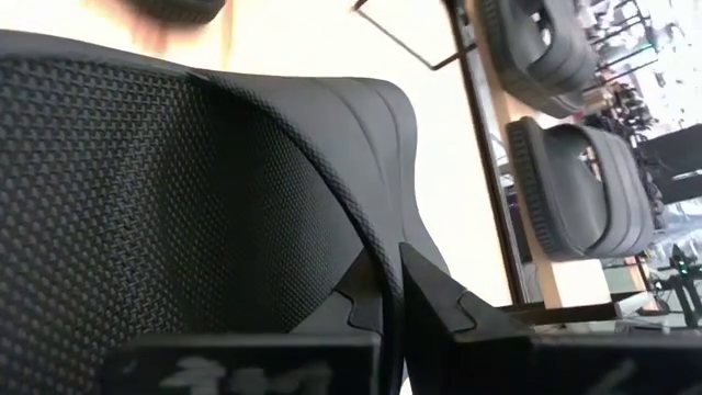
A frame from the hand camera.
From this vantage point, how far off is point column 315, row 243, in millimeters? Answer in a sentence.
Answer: The camera is 132 mm from point column 315, row 243.
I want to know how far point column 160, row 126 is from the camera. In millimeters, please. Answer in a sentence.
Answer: That's 94 mm.
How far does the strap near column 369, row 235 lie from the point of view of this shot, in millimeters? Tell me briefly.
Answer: Somewhere near 83 mm.
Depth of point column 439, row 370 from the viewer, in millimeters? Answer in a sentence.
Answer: It's about 63 mm away.
